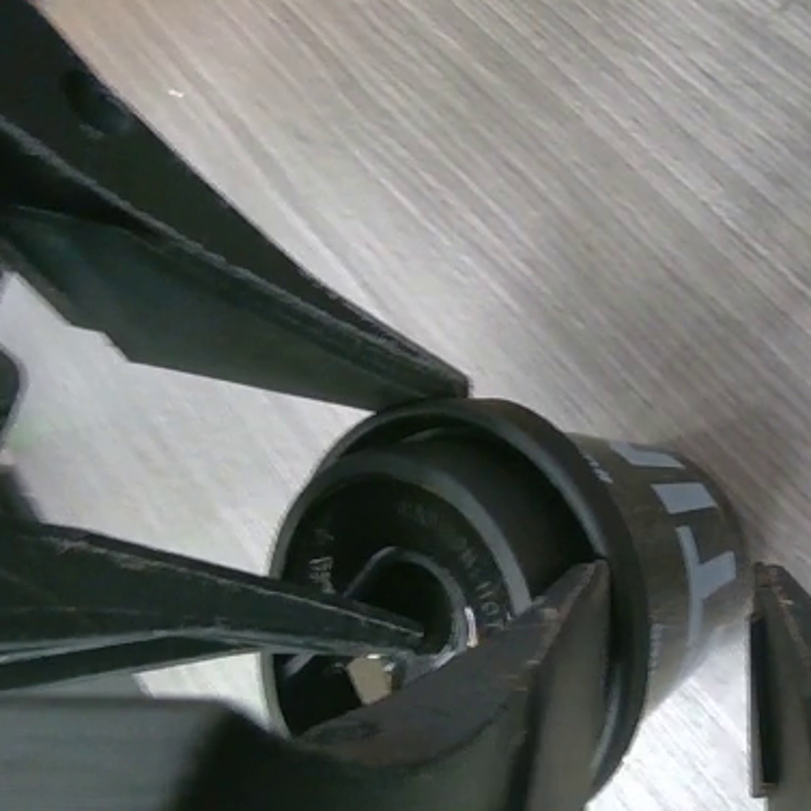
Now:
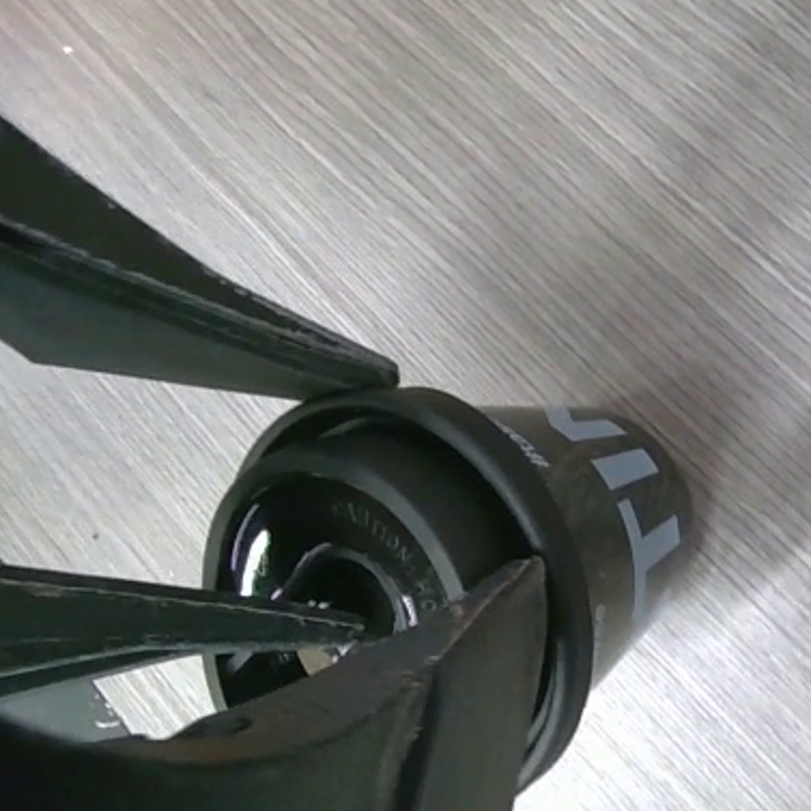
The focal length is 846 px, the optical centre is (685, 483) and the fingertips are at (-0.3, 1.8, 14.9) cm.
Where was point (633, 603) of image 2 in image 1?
[688, 630]
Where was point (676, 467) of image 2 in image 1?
[731, 508]
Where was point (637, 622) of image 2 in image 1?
[691, 652]
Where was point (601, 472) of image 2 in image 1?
[661, 497]
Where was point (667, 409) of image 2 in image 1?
[724, 452]
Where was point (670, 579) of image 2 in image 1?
[723, 616]
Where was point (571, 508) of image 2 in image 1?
[634, 525]
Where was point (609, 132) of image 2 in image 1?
[680, 178]
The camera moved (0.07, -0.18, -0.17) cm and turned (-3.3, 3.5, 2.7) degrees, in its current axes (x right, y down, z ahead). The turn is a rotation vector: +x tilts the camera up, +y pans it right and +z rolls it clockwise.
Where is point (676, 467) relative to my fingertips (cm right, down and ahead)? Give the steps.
Match in image 1: (731, 508)
Lens distortion: small
With the camera's turn undone = (731, 508) rotated by (3.3, -3.5, -2.7) degrees = (679, 458)
Shift in y = 458 - 467 = -9 px, too small to triangulate
Depth by eye ~ 23.9 cm
Right of the camera = (x - centre x) * depth / focal length = (676 - 685) * 23.9 / 846 = -0.3 cm
Down from the camera = (y - centre y) * depth / focal length = (467 - 483) * 23.9 / 846 = -0.5 cm
Offset = (right, down, depth) - fingertips = (-0.3, -0.5, 23.9) - (-0.3, 1.8, 14.9) = (0.0, -2.3, 9.0) cm
Between the fingers? no
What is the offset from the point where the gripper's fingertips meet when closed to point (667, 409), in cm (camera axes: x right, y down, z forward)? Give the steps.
Match in image 1: (724, 452)
Lens distortion: small
With the camera's turn undone = (724, 452) rotated by (3.3, -3.5, -2.7) degrees = (670, 403)
Shift in y = 403 - 409 = -6 px, too small to triangulate
Depth by eye ~ 23.9 cm
Right of the camera = (x - centre x) * depth / focal length = (667 - 685) * 23.9 / 846 = -0.5 cm
Down from the camera = (y - centre y) * depth / focal length = (409 - 483) * 23.9 / 846 = -2.1 cm
Offset = (right, down, depth) - fingertips = (-0.5, -2.1, 23.9) - (-0.3, 1.8, 14.9) = (-0.2, -3.9, 9.0) cm
Between the fingers? no
